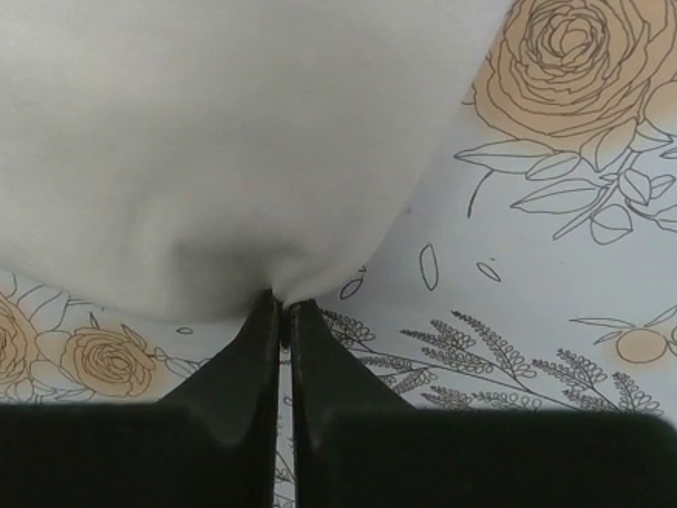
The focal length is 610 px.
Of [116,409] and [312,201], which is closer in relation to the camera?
[116,409]

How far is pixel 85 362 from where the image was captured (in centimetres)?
17.0

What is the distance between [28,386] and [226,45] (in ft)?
0.41

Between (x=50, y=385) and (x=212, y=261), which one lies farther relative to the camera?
(x=50, y=385)

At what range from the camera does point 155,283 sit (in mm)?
145

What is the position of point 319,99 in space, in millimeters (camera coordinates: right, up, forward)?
(-4, 31, 120)

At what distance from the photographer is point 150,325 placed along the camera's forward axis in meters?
0.16

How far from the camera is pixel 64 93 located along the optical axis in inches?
4.64

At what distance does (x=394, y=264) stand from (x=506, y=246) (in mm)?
25

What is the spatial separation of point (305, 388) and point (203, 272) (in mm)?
64

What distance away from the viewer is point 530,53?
0.12 metres

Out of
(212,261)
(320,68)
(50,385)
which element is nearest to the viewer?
(320,68)

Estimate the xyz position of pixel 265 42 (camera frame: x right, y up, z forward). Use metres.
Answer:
(-0.014, 0.040, 0.113)

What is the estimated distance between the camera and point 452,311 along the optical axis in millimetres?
151

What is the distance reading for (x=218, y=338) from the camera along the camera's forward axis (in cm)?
16.1

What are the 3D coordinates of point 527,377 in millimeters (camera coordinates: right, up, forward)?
(48, -31, 160)

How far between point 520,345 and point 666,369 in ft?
0.12

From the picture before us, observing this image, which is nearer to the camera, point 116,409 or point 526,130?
point 116,409

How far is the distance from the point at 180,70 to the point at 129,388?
100 mm

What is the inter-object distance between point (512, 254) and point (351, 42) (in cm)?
6.1

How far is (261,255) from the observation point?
0.14 meters

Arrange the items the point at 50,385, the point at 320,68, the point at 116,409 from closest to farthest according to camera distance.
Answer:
the point at 116,409 → the point at 320,68 → the point at 50,385

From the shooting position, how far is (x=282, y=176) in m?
0.13
